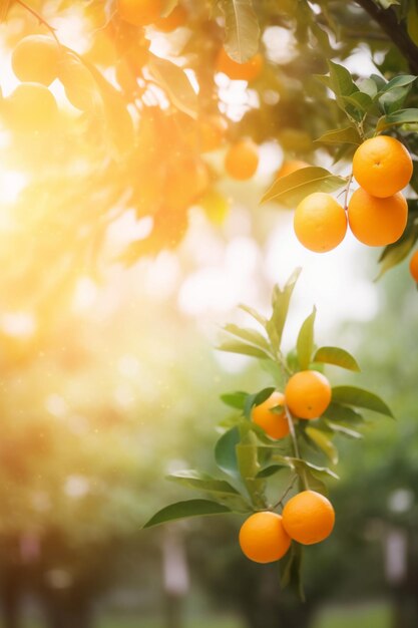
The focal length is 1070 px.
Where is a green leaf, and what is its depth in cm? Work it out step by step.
Location: (186, 511)
Opposite edges: (143, 526), (226, 506)
Size in pixels = √((226 - 143)² + (526 - 506)²) = 85 px
Actual size ≈ 10.8 cm
Depth = focal length · actual size / size in pixels = 1070 · 10.8 / 85 = 136.0 cm
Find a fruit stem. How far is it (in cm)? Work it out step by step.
Location: (295, 444)
Opposite edges: (285, 404), (306, 488)
Size in pixels = √((306 - 285)² + (488 - 404)²) = 87 px
Actual size ≈ 11.0 cm
Depth = focal length · actual size / size in pixels = 1070 · 11.0 / 87 = 135.3 cm
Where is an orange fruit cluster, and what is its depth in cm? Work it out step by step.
Location: (365, 202)
Opposite edges: (307, 248), (410, 158)
Size in pixels = √((410 - 307)² + (248 - 158)²) = 137 px
Actual size ≈ 15.5 cm
Depth = focal length · actual size / size in pixels = 1070 · 15.5 / 137 = 121.1 cm
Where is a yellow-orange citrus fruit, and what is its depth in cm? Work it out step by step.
Location: (382, 166)
Opposite edges: (371, 137), (393, 194)
Size in pixels = √((393 - 371)² + (194 - 137)²) = 61 px
Actual size ≈ 6.6 cm
Depth = focal length · actual size / size in pixels = 1070 · 6.6 / 61 = 115.8 cm
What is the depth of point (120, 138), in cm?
145.6
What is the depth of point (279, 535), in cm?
134.3
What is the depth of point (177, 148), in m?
1.78
